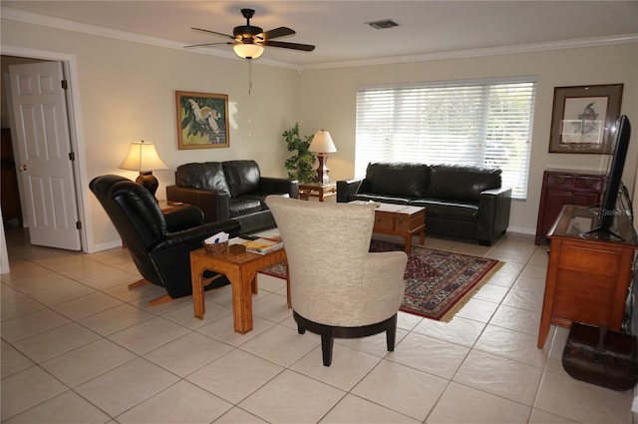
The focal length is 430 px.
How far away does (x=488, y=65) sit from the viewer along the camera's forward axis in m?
5.70

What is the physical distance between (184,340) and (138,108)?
3.32 m

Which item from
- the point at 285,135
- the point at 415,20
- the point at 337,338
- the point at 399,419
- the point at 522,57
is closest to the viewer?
the point at 399,419

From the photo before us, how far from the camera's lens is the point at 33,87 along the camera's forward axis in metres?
4.62

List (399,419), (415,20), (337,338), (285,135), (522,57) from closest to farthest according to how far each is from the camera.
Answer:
(399,419) → (337,338) → (415,20) → (522,57) → (285,135)

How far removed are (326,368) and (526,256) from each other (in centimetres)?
318

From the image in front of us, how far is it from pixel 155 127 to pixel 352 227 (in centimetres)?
398

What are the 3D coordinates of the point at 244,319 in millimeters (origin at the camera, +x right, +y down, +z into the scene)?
(-513, 744, 2936)

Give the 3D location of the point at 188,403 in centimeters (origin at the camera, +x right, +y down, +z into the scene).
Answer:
(-68, 99, 221)

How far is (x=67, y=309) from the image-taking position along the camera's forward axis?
3.33 meters

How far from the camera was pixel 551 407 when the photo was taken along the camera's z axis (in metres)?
2.18

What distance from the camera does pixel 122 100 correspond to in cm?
491

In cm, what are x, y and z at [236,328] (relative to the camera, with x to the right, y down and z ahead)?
(-57, 81, 296)

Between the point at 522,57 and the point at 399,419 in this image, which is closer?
the point at 399,419

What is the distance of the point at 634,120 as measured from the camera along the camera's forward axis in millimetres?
4953

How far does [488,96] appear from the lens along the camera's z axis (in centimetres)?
580

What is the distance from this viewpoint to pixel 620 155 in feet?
8.27

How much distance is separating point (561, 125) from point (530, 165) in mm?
601

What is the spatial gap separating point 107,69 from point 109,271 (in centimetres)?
226

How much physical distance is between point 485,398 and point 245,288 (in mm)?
1604

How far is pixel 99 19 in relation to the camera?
429 cm

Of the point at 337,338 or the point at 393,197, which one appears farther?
the point at 393,197

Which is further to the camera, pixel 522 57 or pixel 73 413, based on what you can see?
pixel 522 57
